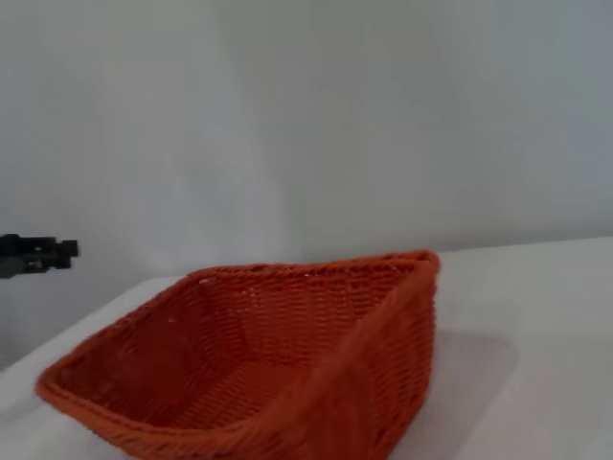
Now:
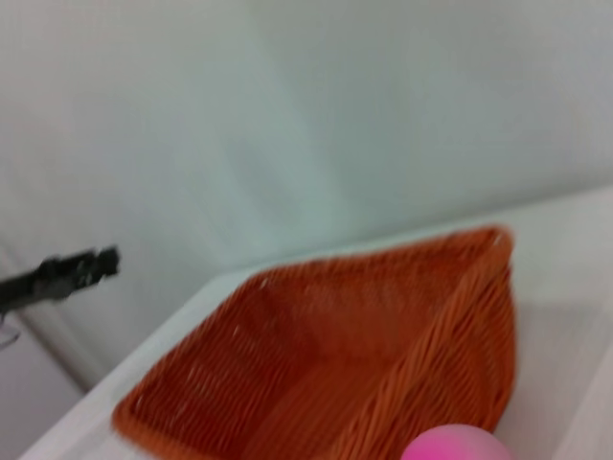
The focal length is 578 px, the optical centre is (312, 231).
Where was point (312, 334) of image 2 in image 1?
[244, 334]
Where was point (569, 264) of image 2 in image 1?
[484, 300]
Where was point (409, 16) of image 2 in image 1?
[376, 61]
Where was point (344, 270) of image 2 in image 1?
[286, 275]
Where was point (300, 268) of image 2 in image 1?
[241, 271]
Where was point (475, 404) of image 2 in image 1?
[390, 401]
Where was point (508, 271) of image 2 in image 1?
[433, 289]
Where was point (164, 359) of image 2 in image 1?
[96, 337]
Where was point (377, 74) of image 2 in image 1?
[340, 107]
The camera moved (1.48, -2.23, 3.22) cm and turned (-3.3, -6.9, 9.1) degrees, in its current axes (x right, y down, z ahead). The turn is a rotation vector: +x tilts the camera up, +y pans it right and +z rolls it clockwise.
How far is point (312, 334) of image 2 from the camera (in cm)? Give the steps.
Same point in image 1: (244, 334)
Lens distortion: small
Corrected for the turn = (244, 334) rotated by (3.3, 6.9, -9.1) degrees = (328, 303)
Parallax in y = 303 − 334 = -31 px
Pixels from centre = 303 − 231 = 72 px
Depth = (focal length × move down − pixels from centre × move ahead) ÷ parallax = (578 × (-2.23) − 72 × 3.22) ÷ (-31) = (-1288.94 − 231.84) ÷ (-31) = -1520.78 ÷ (-31) = 49.1 cm
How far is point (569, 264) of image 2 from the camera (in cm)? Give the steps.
Same point in image 1: (484, 300)
Lens distortion: small
Corrected for the turn = (484, 300) rotated by (3.3, 6.9, -9.1) degrees = (568, 234)
Parallax in y = 234 − 264 = -30 px
Pixels from centre = 234 − 231 = 3 px
Depth = (focal length × move down − pixels from centre × move ahead) ÷ parallax = (578 × (-2.23) − 3 × 3.22) ÷ (-30) = (-1288.94 − 9.66) ÷ (-30) = -1298.6 ÷ (-30) = 43.3 cm
